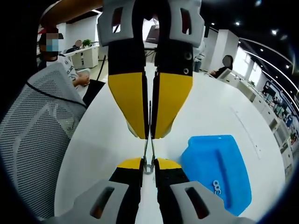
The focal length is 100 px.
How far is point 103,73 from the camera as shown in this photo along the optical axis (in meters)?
2.33

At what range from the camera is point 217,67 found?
3.21 metres

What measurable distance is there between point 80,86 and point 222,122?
93.4cm

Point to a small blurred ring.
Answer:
(148, 167)

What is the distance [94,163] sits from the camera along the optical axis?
5.35 inches

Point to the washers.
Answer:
[216,187]

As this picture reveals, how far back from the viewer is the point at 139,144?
18.3 centimetres

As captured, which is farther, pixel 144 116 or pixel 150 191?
pixel 150 191

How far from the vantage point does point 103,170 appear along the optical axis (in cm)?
13.2

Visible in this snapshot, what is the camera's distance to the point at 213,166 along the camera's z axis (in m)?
0.16

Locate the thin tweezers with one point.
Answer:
(148, 152)

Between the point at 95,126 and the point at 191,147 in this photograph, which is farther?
the point at 95,126

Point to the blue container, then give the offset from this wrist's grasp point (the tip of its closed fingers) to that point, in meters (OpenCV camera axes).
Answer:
(224, 159), offset (0.161, 0.039, 0.032)

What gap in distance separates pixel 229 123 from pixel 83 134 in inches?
17.29

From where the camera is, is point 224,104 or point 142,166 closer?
point 142,166

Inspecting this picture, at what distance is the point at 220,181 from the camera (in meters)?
0.13

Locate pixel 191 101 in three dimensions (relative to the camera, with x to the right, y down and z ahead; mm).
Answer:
(148, -45, 331)

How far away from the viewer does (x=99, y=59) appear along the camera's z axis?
3.27m

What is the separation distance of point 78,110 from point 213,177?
34.7 centimetres

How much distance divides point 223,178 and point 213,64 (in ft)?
15.92

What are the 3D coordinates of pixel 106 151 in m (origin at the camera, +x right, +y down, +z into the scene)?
(-0.081, 0.069, 0.159)
